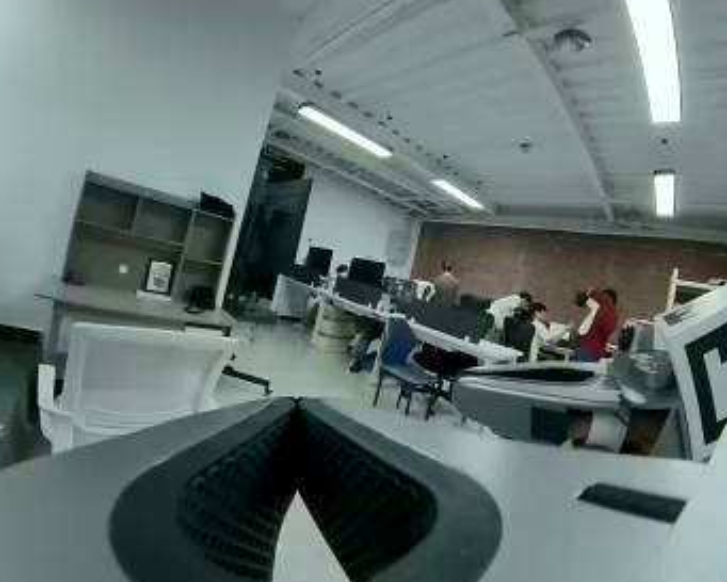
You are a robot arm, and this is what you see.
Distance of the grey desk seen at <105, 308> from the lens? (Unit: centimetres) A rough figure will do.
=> 115 cm or so.
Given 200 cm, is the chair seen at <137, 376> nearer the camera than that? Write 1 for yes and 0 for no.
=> 1
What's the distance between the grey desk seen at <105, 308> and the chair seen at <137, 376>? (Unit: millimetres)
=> My estimate is 668 mm.
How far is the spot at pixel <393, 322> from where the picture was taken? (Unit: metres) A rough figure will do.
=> Looks like 2.91 m.
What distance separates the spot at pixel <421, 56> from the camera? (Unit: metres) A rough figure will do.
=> Maybe 2.18 m.
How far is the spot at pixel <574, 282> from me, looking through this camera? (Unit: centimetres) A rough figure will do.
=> Roughly 497 cm.
